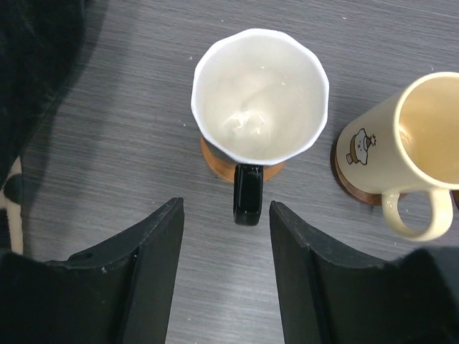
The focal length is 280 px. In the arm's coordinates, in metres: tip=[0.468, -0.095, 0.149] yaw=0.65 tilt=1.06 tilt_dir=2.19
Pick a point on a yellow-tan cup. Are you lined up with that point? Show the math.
Yellow-tan cup: at (423, 136)
Spot straight below the gripper: (219, 213)
Error right in the image ≈ 0.180 m
Error up in the image ≈ 0.067 m
Image right, in the arm's axes = (cos(yaw), sin(yaw)) = (cos(0.65), sin(0.65)) = (0.796, 0.605)
Image up, in the arm's axes = (-sin(yaw), cos(yaw)) = (-0.605, 0.796)
Move = error right × image right + error up × image up = 0.180 × (0.796, 0.605) + 0.067 × (-0.605, 0.796) = (0.103, 0.162) m
New position = tip + move = (0.468, -0.095) + (0.103, 0.162) = (0.571, 0.067) m
Distance to move = √(0.103² + 0.162²) = 0.192 m
Lined up (within 0.02 m)? 0.192 ≥ 0.02, so no
